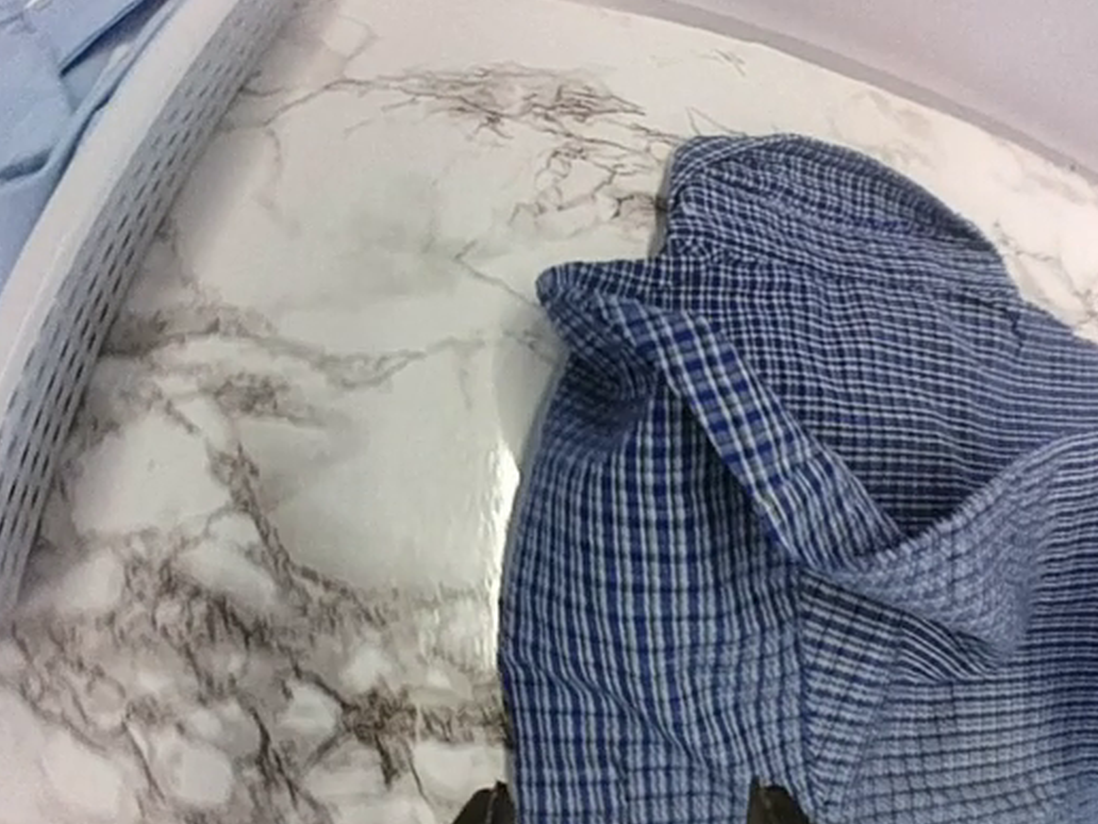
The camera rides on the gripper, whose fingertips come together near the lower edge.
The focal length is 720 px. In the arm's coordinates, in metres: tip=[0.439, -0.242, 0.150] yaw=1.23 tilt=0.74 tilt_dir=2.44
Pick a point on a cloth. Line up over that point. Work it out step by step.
Cloth: pixel (935, 571)
Where the gripper would land: (508, 718)
Error right in the picture ≈ 0.111 m
Error up in the picture ≈ 0.039 m
Picture right, in the arm's axes = (cos(yaw), sin(yaw)) = (cos(1.23), sin(1.23)) = (0.334, 0.942)
Picture up, in the arm's axes = (-sin(yaw), cos(yaw)) = (-0.942, 0.334)
Move = error right × picture right + error up × picture up = 0.111 × (0.334, 0.942) + 0.039 × (-0.942, 0.334) = (0.000, 0.118) m
Goal = tip + move = (0.439, -0.242) + (0.000, 0.118) = (0.439, -0.124) m
Distance to move = √(0.000² + 0.118²) = 0.118 m
Lined up before moving (within 0.02 m)? 0.118 ≥ 0.02, so no
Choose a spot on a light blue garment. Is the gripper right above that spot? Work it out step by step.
Light blue garment: pixel (41, 92)
Where the gripper would land: (508, 718)
Error right in the picture ≈ -0.173 m
Error up in the picture ≈ 0.184 m
Picture right, in the arm's axes = (cos(yaw), sin(yaw)) = (cos(1.23), sin(1.23)) = (0.334, 0.942)
Picture up, in the arm's axes = (-sin(yaw), cos(yaw)) = (-0.942, 0.334)
Move = error right × picture right + error up × picture up = -0.173 × (0.334, 0.942) + 0.184 × (-0.942, 0.334) = (-0.231, -0.102) m
Goal = tip + move = (0.439, -0.242) + (-0.231, -0.102) = (0.208, -0.344) m
Distance to move = √((-0.231)² + (-0.102)²) = 0.253 m
Lined up (within 0.02 m)? 0.253 ≥ 0.02, so no
